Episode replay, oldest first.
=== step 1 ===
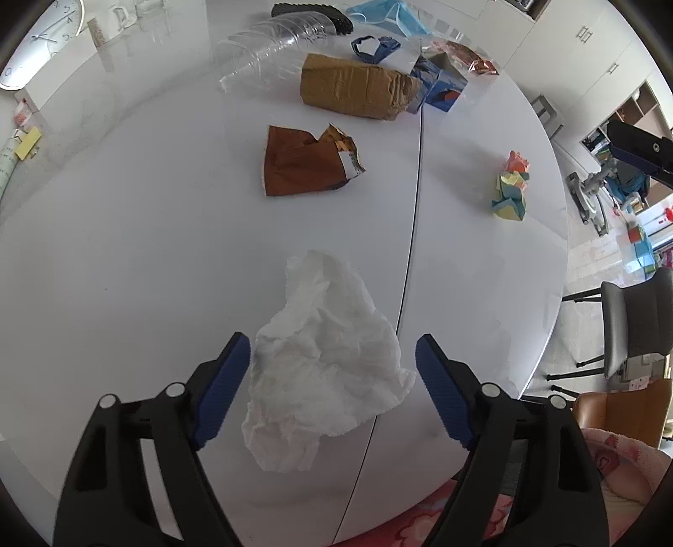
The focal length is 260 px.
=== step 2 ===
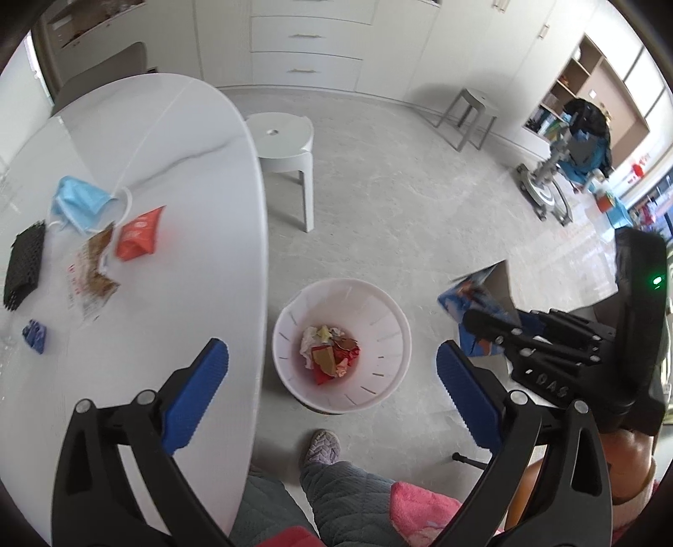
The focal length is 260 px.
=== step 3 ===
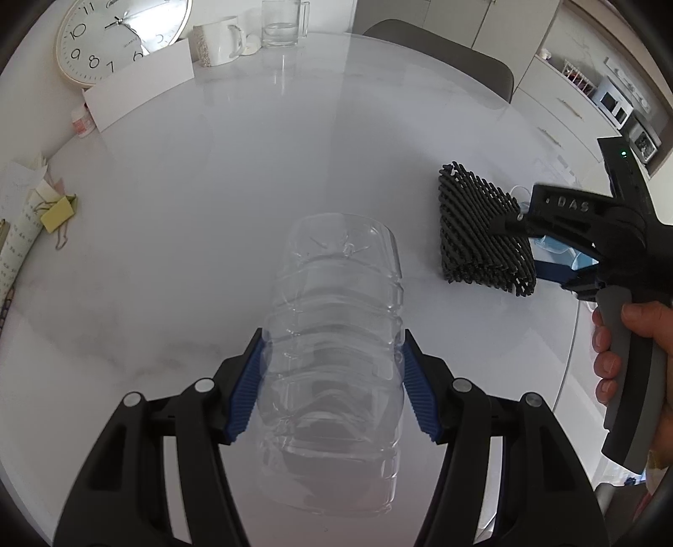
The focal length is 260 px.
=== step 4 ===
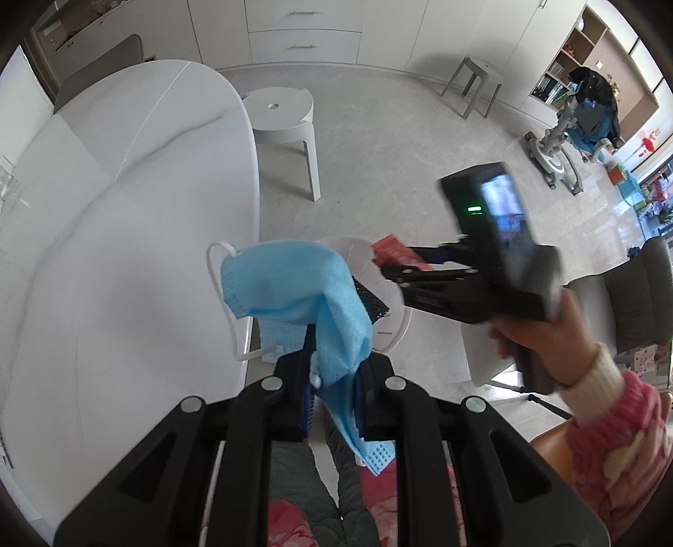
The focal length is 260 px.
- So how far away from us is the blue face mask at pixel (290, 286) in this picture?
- about 9.4 centimetres
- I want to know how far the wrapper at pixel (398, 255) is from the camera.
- about 28.4 centimetres
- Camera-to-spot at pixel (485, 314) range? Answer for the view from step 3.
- about 18.1 centimetres
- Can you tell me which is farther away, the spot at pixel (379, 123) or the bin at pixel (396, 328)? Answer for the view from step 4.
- the spot at pixel (379, 123)
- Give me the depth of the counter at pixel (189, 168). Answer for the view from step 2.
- about 27.6 centimetres
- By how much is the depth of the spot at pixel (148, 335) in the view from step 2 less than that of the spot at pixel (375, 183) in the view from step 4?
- 97.4 centimetres
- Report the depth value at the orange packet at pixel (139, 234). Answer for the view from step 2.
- about 20.6 centimetres
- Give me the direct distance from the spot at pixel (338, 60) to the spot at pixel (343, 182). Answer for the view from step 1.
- about 11.1 centimetres
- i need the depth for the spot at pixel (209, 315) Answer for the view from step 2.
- about 21.6 centimetres
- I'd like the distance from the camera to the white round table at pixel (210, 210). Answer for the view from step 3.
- about 19.0 centimetres
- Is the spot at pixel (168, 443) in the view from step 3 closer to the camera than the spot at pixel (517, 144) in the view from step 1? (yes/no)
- yes
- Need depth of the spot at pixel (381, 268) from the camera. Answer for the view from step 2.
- about 110.5 centimetres
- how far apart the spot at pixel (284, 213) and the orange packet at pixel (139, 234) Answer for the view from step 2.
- about 96.6 centimetres
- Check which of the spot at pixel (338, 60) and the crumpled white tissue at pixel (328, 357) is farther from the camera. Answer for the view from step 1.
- the spot at pixel (338, 60)
